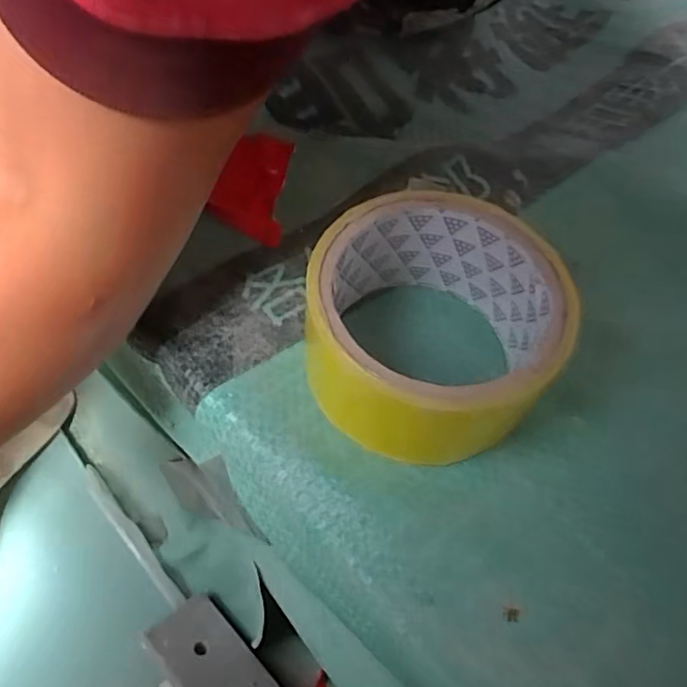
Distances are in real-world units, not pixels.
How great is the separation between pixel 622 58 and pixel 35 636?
1.750 ft

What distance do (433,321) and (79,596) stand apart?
13.49 inches

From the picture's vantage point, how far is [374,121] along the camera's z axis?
31.1cm

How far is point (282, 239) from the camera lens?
0.859 ft

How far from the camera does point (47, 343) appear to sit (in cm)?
18.5

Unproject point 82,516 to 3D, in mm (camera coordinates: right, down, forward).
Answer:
(-206, 137, 431)

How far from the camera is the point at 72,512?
43.1 cm

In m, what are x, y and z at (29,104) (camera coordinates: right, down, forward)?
(-0.088, -0.066, 0.162)

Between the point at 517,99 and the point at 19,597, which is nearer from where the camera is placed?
the point at 517,99

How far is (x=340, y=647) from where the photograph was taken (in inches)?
9.82

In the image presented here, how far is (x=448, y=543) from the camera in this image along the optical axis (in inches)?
7.49

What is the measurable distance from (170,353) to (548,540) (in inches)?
6.26

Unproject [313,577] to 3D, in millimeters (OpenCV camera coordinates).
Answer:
(-11, 89, 208)

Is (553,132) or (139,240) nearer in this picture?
(139,240)

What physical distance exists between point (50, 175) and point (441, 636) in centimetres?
18.7

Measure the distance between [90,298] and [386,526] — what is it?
0.125 metres

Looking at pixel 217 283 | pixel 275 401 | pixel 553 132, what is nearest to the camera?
pixel 275 401

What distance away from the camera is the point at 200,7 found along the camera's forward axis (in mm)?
136

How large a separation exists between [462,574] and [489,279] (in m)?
0.116

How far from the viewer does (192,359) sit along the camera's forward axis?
0.732 ft

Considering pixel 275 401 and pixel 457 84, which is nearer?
pixel 275 401

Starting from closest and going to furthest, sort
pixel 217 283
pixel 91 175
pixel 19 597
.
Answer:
pixel 91 175 < pixel 217 283 < pixel 19 597

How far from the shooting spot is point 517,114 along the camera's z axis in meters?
0.323
